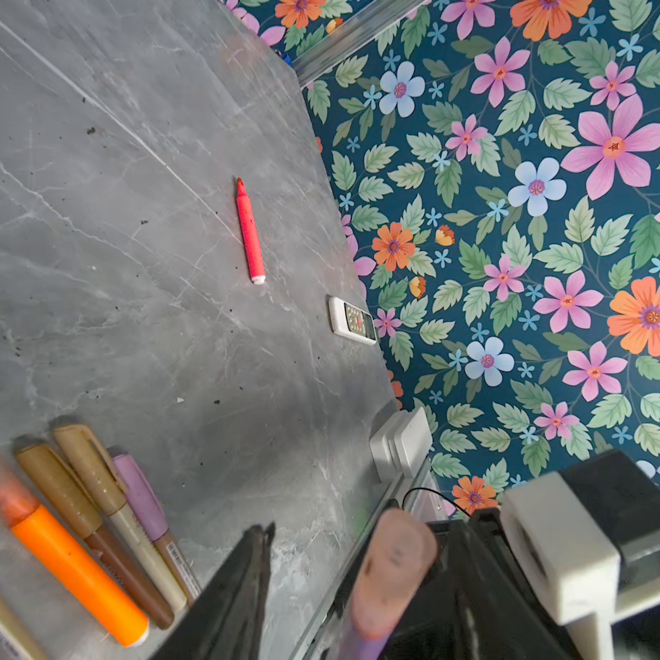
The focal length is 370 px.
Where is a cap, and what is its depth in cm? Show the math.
Location: (50, 473)
Edge pixels: (29, 447), (96, 530)
Span in pixels = √((96 − 29)² + (530 − 447)²) = 107 px
Physical span ≈ 5.7 cm
Distance = focal length × physical span / span in pixels = 370 × 5.7 / 107 = 19.7 cm
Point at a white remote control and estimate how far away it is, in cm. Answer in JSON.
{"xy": [351, 322], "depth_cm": 58.7}
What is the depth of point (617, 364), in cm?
63.3
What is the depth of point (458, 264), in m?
0.71
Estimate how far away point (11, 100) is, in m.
0.24
